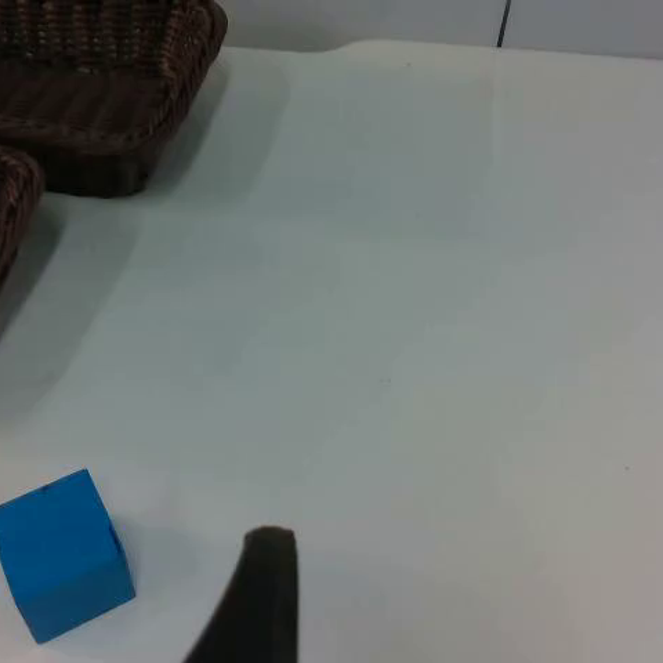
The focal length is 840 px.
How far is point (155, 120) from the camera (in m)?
0.538
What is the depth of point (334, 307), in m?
0.526
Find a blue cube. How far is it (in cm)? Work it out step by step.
Location: (57, 544)
Edge pixels: (33, 492), (87, 619)
Size in pixels = √((87 − 33)² + (619 − 492)²) = 138 px
True size ≈ 6.4 cm
Distance from the camera = focal length × true size / size in pixels = 840 × 6.4 / 138 = 39.0 cm
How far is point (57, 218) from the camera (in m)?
0.583
